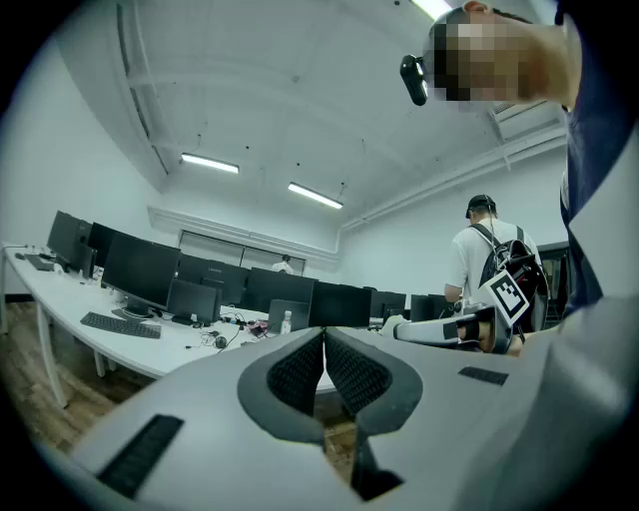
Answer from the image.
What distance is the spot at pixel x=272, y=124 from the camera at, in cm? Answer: 195.4 cm, roughly.
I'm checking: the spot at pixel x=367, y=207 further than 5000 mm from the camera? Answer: No
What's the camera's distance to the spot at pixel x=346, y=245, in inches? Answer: Its depth is about 166.9 in.
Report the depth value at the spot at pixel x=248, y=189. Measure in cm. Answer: About 353.1 cm from the camera.
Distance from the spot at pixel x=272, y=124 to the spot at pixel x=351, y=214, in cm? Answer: Close to 292.5 cm.
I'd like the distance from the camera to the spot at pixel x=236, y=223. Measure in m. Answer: I'd estimate 3.312 m.
